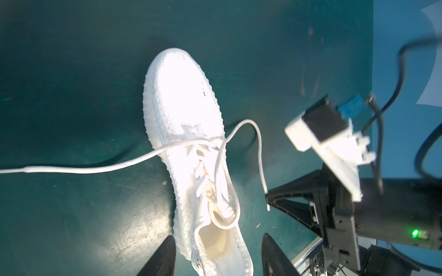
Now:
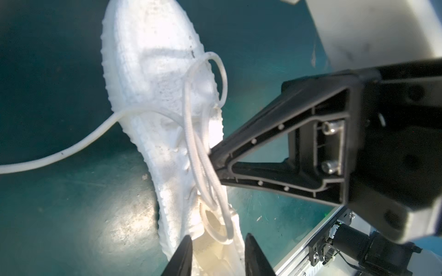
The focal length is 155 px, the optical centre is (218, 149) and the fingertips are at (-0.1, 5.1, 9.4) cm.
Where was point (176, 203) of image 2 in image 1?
[189, 202]
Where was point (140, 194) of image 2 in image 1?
[160, 196]
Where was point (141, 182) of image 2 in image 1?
[162, 187]
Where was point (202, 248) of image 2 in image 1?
[207, 244]
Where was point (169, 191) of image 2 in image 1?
[185, 192]
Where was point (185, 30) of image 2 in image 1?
[199, 78]
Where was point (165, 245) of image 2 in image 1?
[178, 237]
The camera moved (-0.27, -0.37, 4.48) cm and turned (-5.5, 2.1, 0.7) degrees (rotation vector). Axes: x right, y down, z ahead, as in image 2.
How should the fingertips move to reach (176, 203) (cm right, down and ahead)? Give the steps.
Match in image 1: (189, 202)
Lens distortion: small, but non-square pixels can throw off triangulation
Depth by eye ≈ 12.3 cm
Right of the camera ≈ -3.3 cm
Down from the camera ≈ 4.0 cm
From the fingertips = (right, down, depth) - fingertips = (-3.3, 4.0, 12.3) - (-0.1, 5.1, 9.4) = (-3.2, -1.1, 2.9) cm
Between the fingers? no
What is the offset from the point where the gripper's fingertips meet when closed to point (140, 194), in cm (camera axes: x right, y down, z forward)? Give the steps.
Match in image 1: (160, 196)
Lens distortion: small
Corrected for the turn = (160, 196) rotated by (5.5, -2.1, -0.7) degrees = (155, 181)
Parallax in x = 155 - 140 = 15 px
Pixels from centre = 155 - 218 = -63 px
Depth = (focal length × move right - pixels from centre × move ahead) / parallax = (155 × (-0.27) - (-63) × 4.48) / 15 = (-41.85 - (-282.24)) / 15 = 240.39 / 15 = 16.0 cm
Right of the camera ≈ -8.0 cm
Down from the camera ≈ 4.3 cm
From the fingertips = (right, down, depth) - fingertips = (-8.0, 4.3, 16.0) - (-0.1, 5.1, 9.4) = (-7.9, -0.8, 6.6) cm
Between the fingers? no
